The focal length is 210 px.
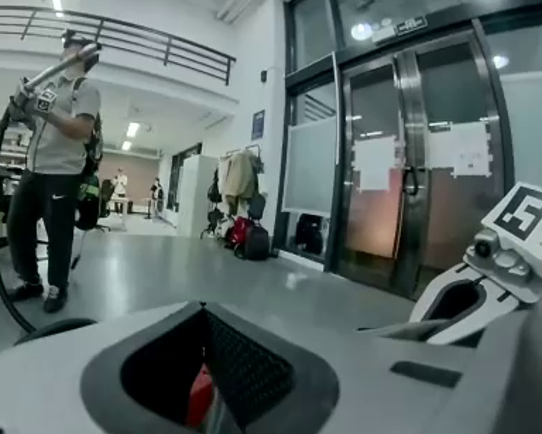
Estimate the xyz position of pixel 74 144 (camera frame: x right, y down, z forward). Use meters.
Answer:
(-0.941, -0.354, 0.706)

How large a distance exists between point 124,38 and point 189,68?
1.34m

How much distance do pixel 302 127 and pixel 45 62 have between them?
4.07 metres

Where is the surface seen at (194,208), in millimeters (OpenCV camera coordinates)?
(-1451, -153, 3877)

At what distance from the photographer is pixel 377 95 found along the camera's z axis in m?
2.23

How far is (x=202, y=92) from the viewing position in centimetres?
330.0

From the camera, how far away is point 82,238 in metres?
2.09

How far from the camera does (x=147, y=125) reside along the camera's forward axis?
13.492ft

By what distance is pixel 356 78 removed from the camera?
2.38 m

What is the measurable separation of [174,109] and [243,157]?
6.818ft

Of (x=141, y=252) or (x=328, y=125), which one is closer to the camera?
(x=141, y=252)

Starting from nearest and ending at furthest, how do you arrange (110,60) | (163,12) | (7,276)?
(7,276) < (110,60) < (163,12)

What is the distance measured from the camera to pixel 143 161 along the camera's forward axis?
5.88m

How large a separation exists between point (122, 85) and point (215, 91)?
1.65 metres

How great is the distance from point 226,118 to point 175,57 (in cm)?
157.7

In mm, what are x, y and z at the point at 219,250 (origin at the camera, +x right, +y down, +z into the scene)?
(-719, 497, 2992)

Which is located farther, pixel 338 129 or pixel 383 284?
pixel 338 129

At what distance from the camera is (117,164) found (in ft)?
17.11

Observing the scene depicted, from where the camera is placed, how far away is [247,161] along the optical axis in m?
2.90

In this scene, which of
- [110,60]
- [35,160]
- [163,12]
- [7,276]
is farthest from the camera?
[163,12]

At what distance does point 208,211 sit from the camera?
4023mm

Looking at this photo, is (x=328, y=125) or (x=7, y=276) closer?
(x=7, y=276)

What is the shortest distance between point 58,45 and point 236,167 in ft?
11.08
